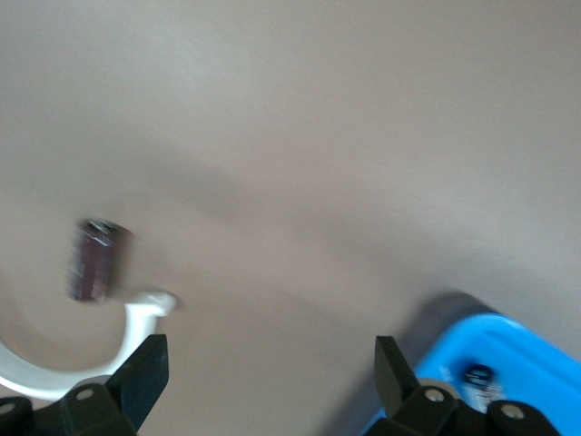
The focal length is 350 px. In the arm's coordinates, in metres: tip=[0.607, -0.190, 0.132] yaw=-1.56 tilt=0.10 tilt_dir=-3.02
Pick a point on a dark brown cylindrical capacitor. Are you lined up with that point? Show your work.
Dark brown cylindrical capacitor: at (97, 236)
Where the gripper would land: (279, 265)
Gap right in the picture ≈ -0.141 m
Gap up in the picture ≈ 0.032 m
Picture right, in the arm's axes = (cos(yaw), sin(yaw)) = (cos(-1.56), sin(-1.56)) = (0.011, -1.000)
Picture up, in the arm's axes = (-sin(yaw), cos(yaw)) = (1.000, 0.011)
Move = gap right · picture right + gap up · picture up = -0.141 · (0.011, -1.000) + 0.032 · (1.000, 0.011) = (0.030, 0.141) m
Goal = tip + move = (0.607, -0.190) + (0.030, 0.141) = (0.637, -0.049) m
Distance to move = √(0.030² + 0.141²) = 0.144 m
Lined up (within 0.02 m)? 0.144 ≥ 0.02, so no
